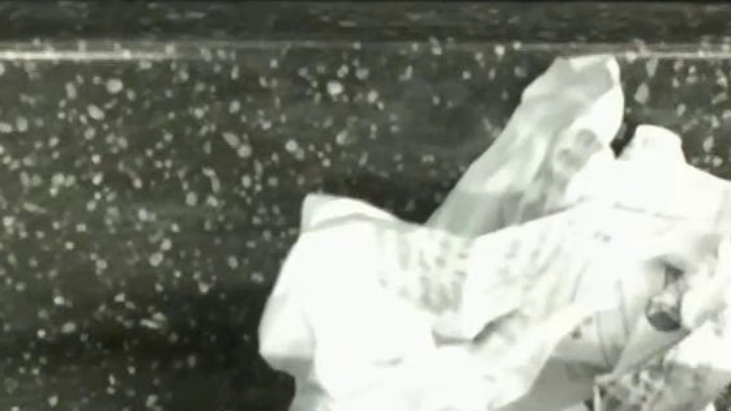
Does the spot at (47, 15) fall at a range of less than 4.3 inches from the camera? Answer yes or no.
No.
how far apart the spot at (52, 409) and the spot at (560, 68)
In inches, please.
Approx. 4.7 inches.
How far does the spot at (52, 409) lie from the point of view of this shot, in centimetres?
Approx. 19.1 centimetres.
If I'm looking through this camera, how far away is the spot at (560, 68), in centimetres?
Approx. 17.6 centimetres.
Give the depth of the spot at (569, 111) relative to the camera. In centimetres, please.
Approx. 16.9 centimetres.
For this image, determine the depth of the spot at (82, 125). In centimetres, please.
Approx. 17.0 centimetres.
